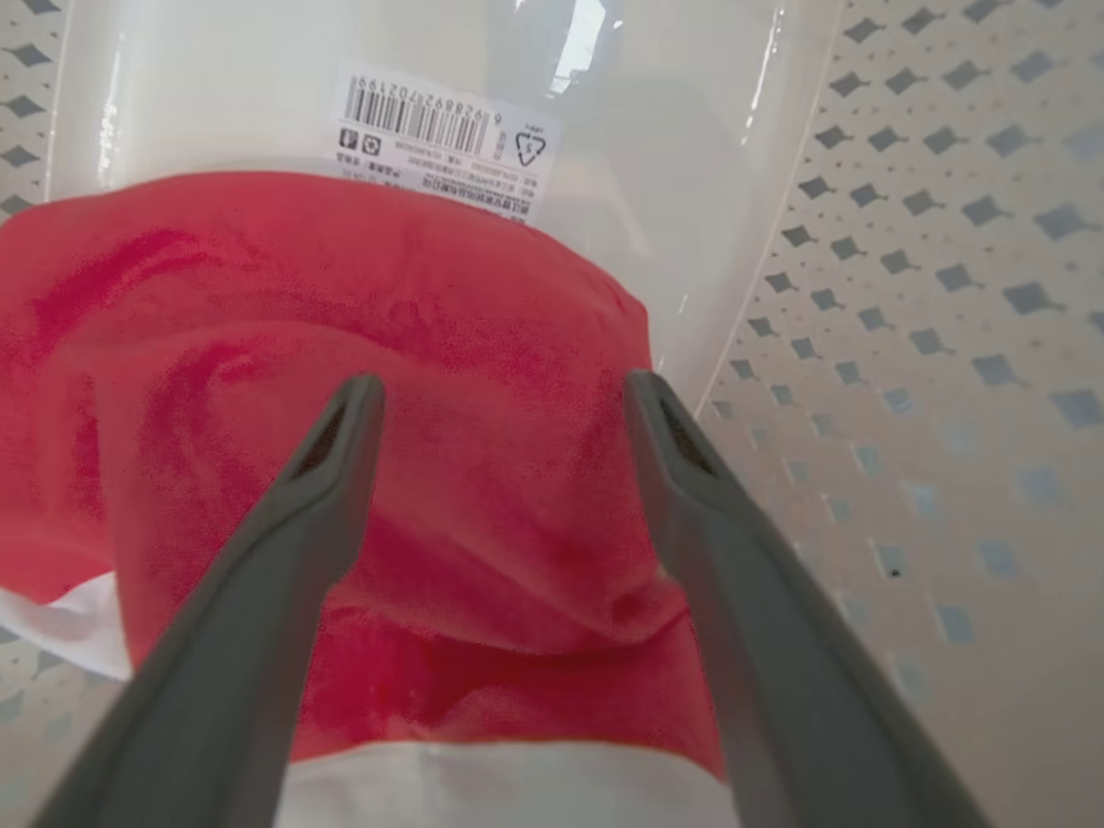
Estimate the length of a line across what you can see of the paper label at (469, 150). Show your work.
True span ≈ 6.3 cm
Edge pixels: (331, 114), (549, 171)
Apparent span = sqrt((549 - 331)^2 + (171 - 114)^2) = 225 px
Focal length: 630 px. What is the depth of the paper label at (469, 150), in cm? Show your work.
Depth = focal length * true span / apparent span = 630 * 6.3 / 225 = 17.6 cm
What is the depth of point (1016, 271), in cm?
9.0
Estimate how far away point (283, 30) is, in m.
0.168
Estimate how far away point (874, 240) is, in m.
0.119
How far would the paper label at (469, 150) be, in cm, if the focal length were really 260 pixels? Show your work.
Depth = focal length * true span / apparent span = 260 * 6.3 / 225 = 7.3 cm
